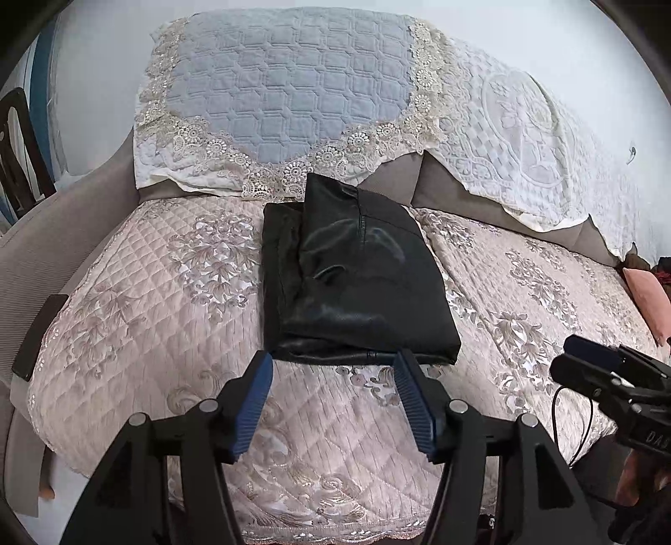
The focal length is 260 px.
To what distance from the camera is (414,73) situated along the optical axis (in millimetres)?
416

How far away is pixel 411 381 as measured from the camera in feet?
0.305

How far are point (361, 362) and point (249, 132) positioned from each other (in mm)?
490

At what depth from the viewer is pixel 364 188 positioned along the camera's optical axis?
55.1 centimetres

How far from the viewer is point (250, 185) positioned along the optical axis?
492 millimetres

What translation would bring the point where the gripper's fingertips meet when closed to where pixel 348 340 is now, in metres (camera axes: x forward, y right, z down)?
(0.095, 0.016, 0.014)

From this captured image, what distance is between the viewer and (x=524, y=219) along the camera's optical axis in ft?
1.830

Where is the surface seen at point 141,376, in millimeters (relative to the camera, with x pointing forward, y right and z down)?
(198, -194, 92)

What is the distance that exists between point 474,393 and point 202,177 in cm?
61.2

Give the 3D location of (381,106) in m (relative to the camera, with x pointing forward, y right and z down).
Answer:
(0.450, 0.109, -0.389)

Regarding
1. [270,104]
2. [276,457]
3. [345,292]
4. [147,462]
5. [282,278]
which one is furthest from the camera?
[270,104]

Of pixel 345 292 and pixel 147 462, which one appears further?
pixel 345 292

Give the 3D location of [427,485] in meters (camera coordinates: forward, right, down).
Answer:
(0.168, 0.086, 0.179)

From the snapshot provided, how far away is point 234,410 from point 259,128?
539mm

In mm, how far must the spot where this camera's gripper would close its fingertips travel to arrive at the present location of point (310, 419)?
115

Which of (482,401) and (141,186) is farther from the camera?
(141,186)

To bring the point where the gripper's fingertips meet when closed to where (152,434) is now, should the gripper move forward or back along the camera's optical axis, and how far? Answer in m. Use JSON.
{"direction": "back", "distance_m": 0.074}

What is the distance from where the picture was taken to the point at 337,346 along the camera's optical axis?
0.797 ft

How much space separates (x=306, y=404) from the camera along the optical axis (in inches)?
8.55

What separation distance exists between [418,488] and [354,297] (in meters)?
0.190

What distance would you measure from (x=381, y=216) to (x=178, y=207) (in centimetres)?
41.7

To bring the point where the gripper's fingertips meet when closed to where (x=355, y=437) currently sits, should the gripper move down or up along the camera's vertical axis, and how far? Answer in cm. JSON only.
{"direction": "down", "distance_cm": 9.8}

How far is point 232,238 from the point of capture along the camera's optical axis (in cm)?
39.3

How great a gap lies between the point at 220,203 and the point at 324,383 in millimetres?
426

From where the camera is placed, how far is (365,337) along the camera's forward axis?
0.747ft

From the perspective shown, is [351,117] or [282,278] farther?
[351,117]

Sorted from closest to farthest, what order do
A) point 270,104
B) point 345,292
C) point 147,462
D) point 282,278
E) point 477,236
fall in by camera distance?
point 147,462
point 345,292
point 282,278
point 270,104
point 477,236
